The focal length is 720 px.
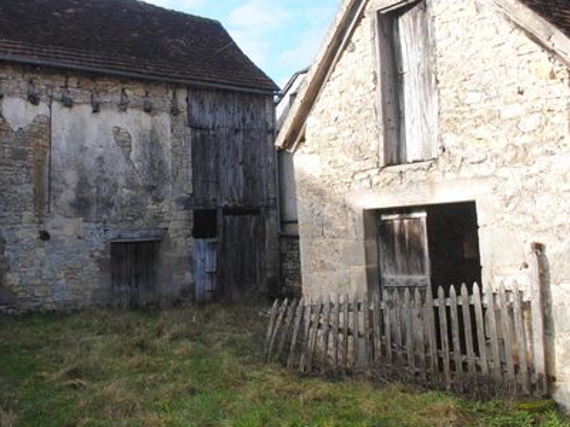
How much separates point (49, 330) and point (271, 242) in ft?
23.1

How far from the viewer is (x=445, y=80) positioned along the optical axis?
27.7 ft

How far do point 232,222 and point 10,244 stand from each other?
5305 mm

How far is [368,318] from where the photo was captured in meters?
8.54

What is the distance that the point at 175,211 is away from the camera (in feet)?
53.6

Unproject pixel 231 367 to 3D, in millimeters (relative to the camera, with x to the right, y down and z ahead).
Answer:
(-651, 1872, 8806)

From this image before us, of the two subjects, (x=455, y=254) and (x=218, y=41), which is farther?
(x=218, y=41)

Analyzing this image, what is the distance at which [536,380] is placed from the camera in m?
7.32

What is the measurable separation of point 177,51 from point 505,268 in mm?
11695

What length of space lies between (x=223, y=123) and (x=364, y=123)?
325 inches

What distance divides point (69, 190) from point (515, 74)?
10010 mm

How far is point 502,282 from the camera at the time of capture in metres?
7.75

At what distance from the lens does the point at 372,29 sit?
941 cm

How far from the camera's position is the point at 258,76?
1824 centimetres

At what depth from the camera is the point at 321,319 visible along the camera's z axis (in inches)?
355

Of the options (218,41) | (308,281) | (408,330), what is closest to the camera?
(408,330)

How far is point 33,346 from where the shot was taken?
1066 cm

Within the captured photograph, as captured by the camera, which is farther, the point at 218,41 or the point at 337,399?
the point at 218,41

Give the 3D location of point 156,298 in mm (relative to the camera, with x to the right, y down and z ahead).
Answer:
(-2894, 1897, 16149)

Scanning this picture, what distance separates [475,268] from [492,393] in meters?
4.40

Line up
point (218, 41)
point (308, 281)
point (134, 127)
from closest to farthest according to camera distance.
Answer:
point (308, 281), point (134, 127), point (218, 41)

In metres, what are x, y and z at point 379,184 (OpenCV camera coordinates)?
(1.21, -0.38, 9.21)

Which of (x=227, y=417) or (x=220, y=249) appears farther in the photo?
(x=220, y=249)
